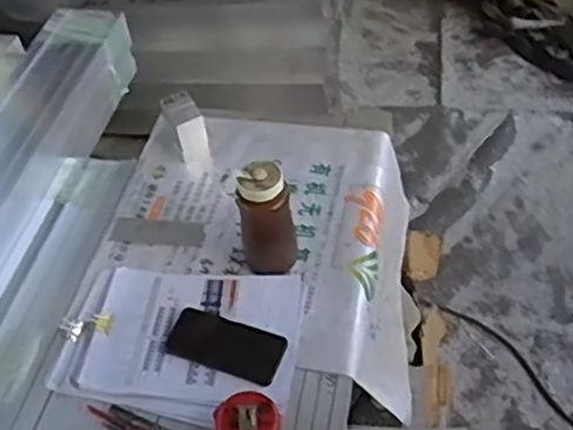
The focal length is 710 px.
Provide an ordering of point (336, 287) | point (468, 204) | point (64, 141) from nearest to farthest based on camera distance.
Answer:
point (336, 287) < point (64, 141) < point (468, 204)

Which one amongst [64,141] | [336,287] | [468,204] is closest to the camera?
[336,287]

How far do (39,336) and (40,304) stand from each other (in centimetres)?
5.8

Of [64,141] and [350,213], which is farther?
[64,141]

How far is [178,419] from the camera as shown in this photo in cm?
93.8

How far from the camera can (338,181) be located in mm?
1220

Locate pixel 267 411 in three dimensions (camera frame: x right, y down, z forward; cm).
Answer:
(-2.6, 25.2, 90.7)

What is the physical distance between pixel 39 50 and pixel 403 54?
4.687 ft

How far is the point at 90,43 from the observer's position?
1415 millimetres

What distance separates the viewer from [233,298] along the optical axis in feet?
3.482

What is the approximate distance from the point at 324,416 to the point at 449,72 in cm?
174.4

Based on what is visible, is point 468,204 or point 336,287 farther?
point 468,204

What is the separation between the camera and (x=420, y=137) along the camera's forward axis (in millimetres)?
2156

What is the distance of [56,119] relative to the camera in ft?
4.437

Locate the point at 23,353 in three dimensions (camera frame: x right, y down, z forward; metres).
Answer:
(-0.383, 0.201, 1.015)

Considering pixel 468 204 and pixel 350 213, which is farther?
pixel 468 204

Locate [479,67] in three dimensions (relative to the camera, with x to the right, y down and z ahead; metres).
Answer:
(0.658, -0.506, 2.462)

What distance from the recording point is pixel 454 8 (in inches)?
105.79

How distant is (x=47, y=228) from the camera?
46.53 inches

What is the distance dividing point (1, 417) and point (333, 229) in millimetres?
562

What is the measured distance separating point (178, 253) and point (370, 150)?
0.384m

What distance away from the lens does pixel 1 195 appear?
1242 millimetres

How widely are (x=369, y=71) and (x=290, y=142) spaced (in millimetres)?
1212
